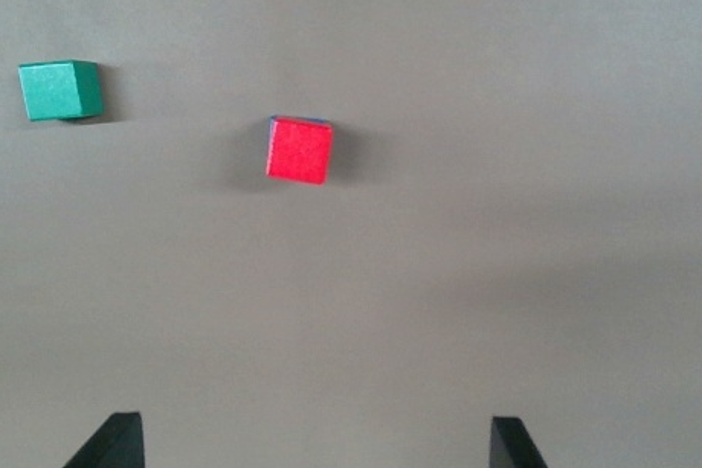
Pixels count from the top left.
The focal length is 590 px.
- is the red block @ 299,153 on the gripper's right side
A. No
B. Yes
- A
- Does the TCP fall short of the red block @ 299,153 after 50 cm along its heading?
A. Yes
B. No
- B
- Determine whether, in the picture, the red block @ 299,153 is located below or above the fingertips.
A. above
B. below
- A
